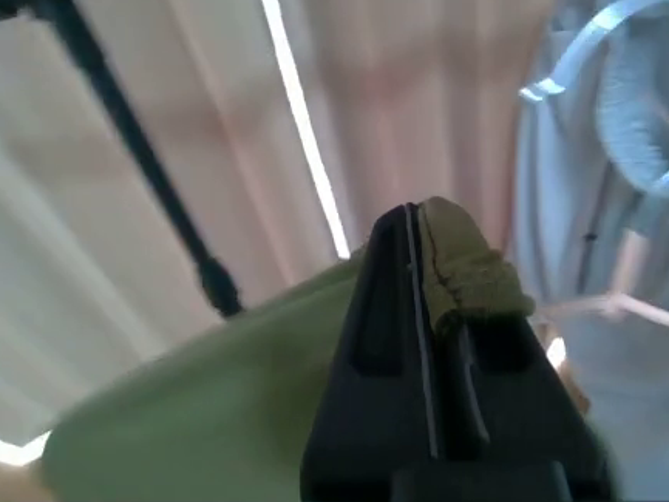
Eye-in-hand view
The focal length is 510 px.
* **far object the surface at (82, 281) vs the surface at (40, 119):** the surface at (82, 281)
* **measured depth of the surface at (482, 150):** 0.759 m
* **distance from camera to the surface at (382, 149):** 0.763 m
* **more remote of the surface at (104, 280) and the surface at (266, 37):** the surface at (104, 280)
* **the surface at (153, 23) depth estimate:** 0.643 m
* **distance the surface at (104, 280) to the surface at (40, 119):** 0.302 m
